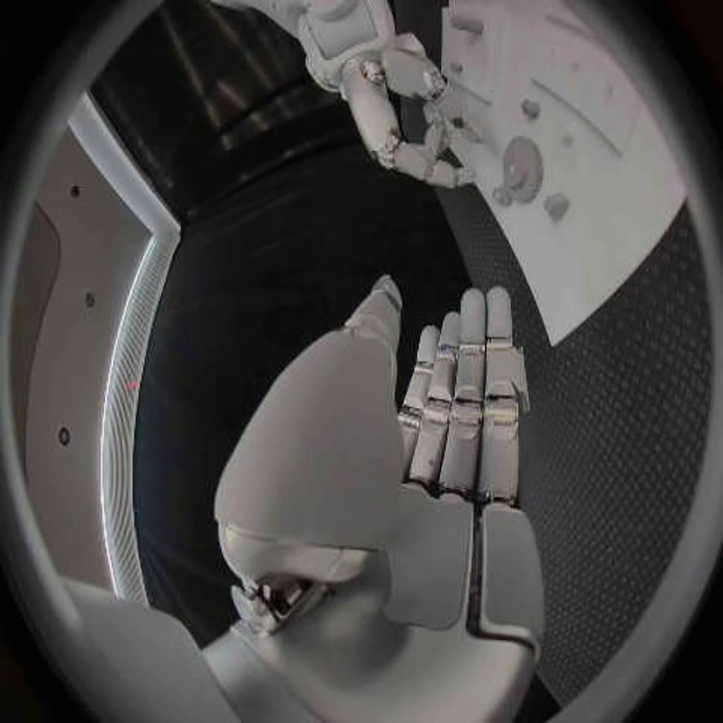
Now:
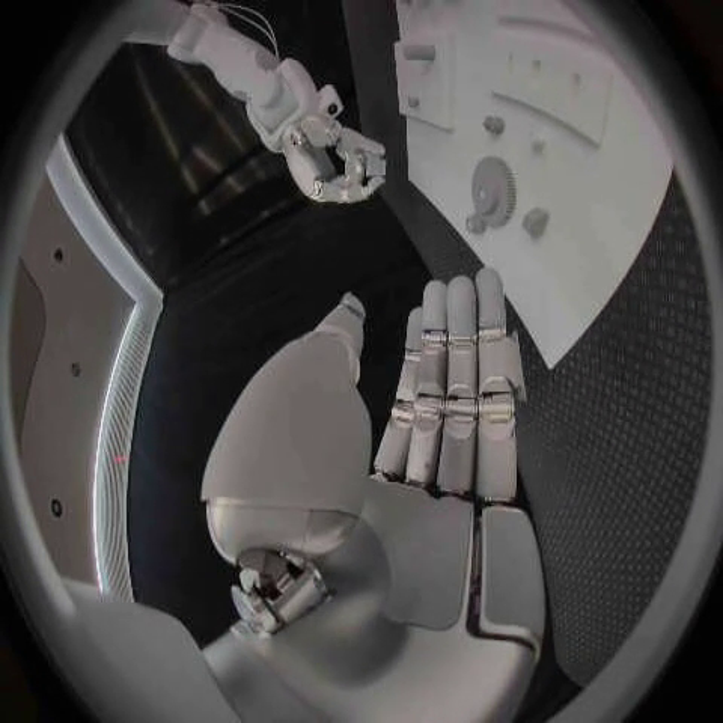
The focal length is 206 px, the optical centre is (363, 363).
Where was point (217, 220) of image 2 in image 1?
[238, 157]
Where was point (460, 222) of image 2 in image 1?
[487, 190]
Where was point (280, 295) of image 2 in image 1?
[301, 236]
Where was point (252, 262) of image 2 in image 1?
[273, 200]
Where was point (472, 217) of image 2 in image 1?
[499, 188]
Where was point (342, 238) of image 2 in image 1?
[368, 186]
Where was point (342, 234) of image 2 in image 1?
[368, 182]
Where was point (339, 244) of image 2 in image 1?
[364, 192]
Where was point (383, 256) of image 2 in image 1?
[408, 211]
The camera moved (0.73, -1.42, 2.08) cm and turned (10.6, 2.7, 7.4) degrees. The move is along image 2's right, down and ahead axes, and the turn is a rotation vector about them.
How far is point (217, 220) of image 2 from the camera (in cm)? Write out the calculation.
Match in image 1: (238, 157)
Lens distortion: too large to triangulate
Estimated depth ≈ 129.3 cm
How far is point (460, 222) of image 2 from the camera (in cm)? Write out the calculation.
Match in image 1: (487, 190)
Lens distortion: too large to triangulate
Estimated depth ≈ 24.5 cm
